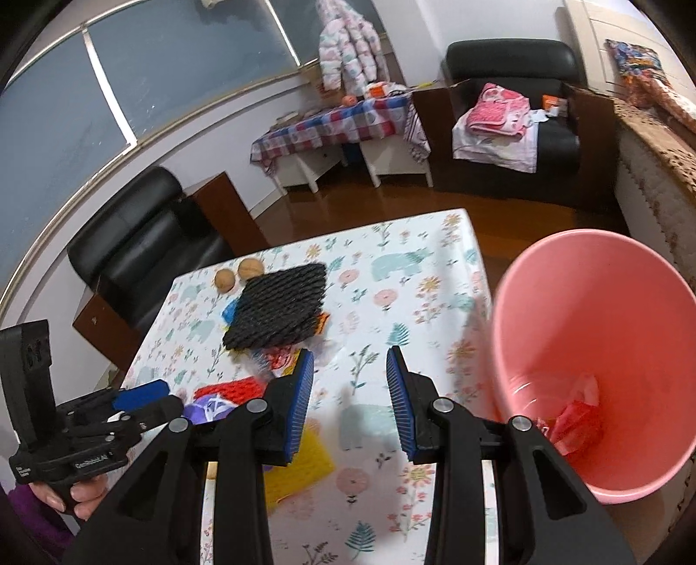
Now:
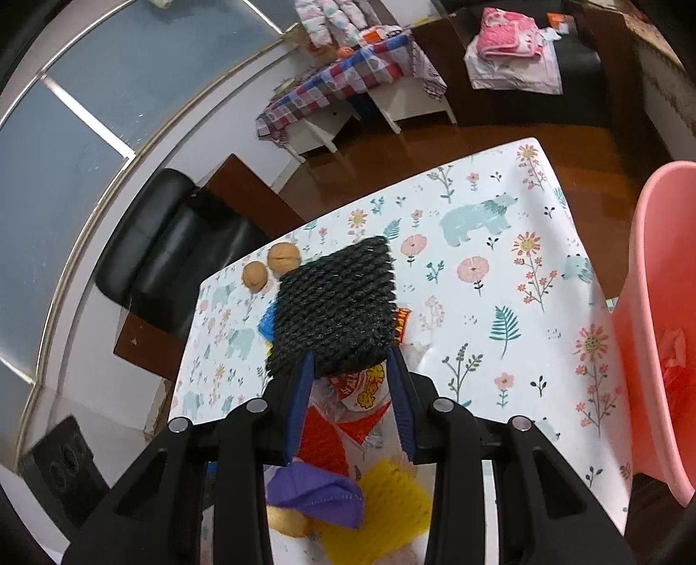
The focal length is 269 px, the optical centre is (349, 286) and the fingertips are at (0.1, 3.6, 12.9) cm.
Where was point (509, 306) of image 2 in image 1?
[404, 323]
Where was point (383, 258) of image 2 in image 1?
[319, 276]
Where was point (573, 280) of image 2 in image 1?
[455, 310]
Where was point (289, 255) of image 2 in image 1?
[256, 269]
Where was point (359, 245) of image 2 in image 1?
[306, 267]
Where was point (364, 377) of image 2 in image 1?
[291, 357]
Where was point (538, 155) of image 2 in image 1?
[461, 222]
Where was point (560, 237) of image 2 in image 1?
[454, 281]
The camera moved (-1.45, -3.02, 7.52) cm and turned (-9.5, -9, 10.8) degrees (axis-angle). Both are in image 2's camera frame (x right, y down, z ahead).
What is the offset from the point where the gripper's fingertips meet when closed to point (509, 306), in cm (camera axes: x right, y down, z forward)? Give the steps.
Match in image 1: (404, 323)
Lens distortion: too large to triangulate
Depth by eye ≈ 14.7 cm
Right of the camera ≈ 10.1 cm
Down from the camera ≈ 1.2 cm
Offset = (right, down, depth) - fingertips = (10.1, 1.2, 14.7) - (0.1, 3.6, 12.9) = (10.0, -2.4, 1.8) cm
Would closing now pinch that exact spot? no
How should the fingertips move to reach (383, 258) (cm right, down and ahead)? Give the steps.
Match in image 1: (319, 276)
Lens distortion: small
Corrected for the turn = (319, 276) rotated by (9.5, 9, -10.8) degrees = (355, 233)
Shift in x = 355 - 383 = -28 px
Pixels from centre = 355 - 349 = 6 px
Depth = (focal length × move right - pixels from centre × move ahead) / shift = (269 × (-1.45) - 6 × 7.52) / (-28) = (-390.05 - 45.12) / (-28) = -435.17 / (-28) = 15.5 cm
Right of the camera = (x - centre x) × depth / focal length = (383 - 349) × 15.5 / 269 = 2.0 cm
Down from the camera = (y - centre y) × depth / focal length = (258 - 286) × 15.5 / 269 = -1.6 cm
Offset = (right, down, depth) - fingertips = (2.0, -1.6, 15.5) - (0.1, 3.6, 12.9) = (1.9, -5.2, 2.6) cm
Would closing now pinch that exact spot? no
